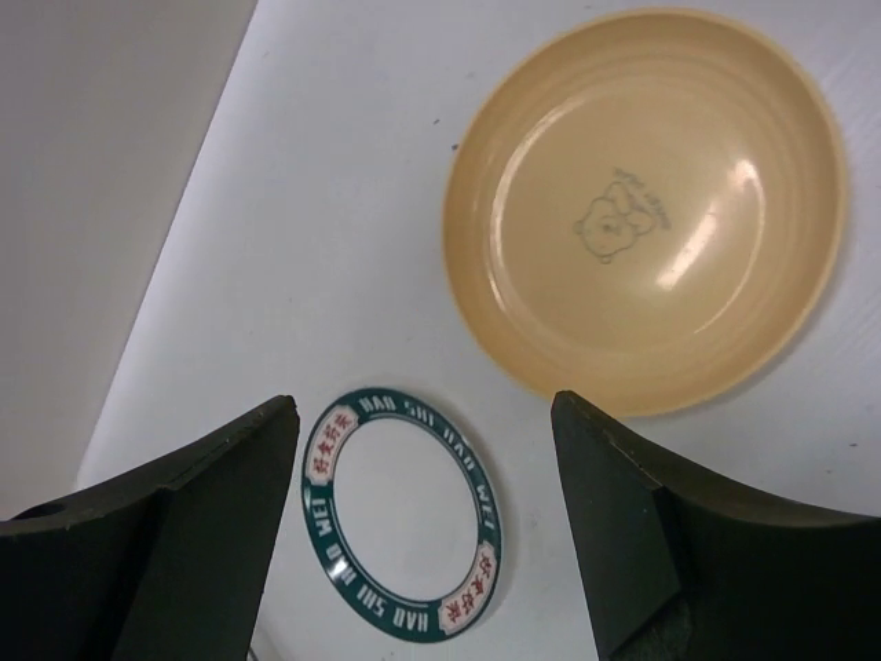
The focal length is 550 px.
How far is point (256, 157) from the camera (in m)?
0.46
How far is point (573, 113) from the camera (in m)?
0.28
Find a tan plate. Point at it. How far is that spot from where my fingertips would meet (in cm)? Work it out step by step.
Where the fingertips would meet: pixel (424, 405), depth ≈ 14.9 cm
Tan plate: pixel (647, 210), depth ≈ 26.3 cm
Ahead = object depth - fingertip depth = 26.3 - 14.9 = 11.4 cm
Right of the fingertips ≈ 10.5 cm
Down from the fingertips ≈ -8.0 cm
Distance = sqrt(ahead^2 + right^2 + down^2) = sqrt(11.4^2 + 10.5^2 + (-8.0)^2) = 17.4 cm
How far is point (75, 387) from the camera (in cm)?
60.3
